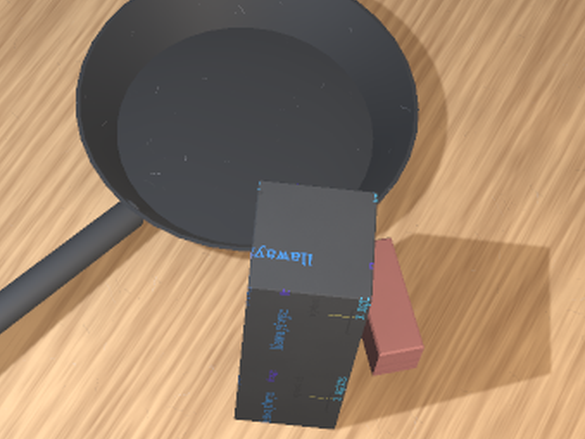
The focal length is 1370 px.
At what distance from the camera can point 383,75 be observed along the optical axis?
99.9 centimetres

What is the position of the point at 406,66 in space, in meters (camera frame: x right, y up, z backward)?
(0.081, 0.109, -0.981)

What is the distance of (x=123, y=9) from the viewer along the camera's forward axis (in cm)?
98.7

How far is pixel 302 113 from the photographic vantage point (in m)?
1.005

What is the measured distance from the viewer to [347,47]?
1.019 m

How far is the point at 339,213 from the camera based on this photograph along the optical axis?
74.6 cm

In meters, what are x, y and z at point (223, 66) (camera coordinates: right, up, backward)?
(-0.051, 0.114, -1.020)

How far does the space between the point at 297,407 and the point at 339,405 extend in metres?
0.027

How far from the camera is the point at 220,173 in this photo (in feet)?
3.197

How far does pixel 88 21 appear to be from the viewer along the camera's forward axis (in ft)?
3.397

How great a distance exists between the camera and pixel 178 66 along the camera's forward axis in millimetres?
1017
